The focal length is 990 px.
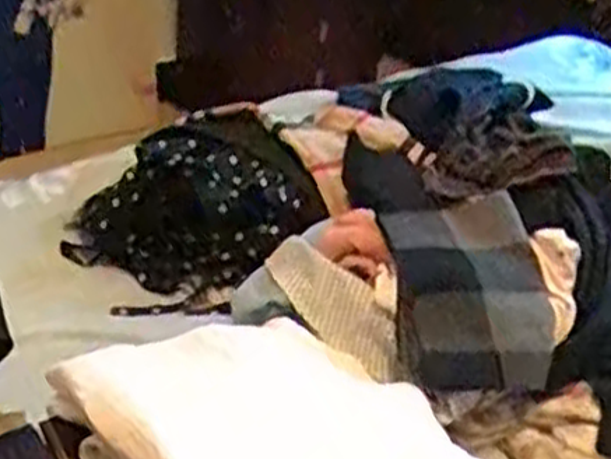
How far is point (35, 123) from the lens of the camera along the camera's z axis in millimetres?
2579

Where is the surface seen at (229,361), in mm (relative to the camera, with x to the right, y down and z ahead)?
(-71, 124, 924)

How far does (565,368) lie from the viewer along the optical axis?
963 mm

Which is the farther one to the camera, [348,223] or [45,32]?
[45,32]

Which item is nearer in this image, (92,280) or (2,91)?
(92,280)

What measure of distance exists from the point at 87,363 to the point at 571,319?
0.48 metres

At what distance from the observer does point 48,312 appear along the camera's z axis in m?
1.05

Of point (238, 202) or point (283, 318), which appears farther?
point (238, 202)

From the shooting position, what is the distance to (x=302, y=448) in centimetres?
84.3

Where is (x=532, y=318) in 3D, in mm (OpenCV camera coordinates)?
(222, 87, 978)

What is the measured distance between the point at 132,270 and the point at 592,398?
53.0 centimetres

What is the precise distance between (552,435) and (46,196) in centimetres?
70.9

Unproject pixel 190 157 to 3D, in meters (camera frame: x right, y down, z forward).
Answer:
(-0.137, -0.086, 1.175)

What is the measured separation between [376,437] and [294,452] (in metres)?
0.08

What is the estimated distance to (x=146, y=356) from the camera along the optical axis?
896 mm

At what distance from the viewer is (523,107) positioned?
1.39 meters

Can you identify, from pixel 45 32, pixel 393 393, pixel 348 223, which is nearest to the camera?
pixel 393 393

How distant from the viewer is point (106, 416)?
30.20 inches

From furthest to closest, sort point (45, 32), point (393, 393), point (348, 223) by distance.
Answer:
point (45, 32) > point (348, 223) > point (393, 393)

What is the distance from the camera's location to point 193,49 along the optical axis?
253.6 centimetres

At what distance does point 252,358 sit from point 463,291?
218 mm

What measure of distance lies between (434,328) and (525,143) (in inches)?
12.33

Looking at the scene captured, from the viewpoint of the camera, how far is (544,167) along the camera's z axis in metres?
1.15
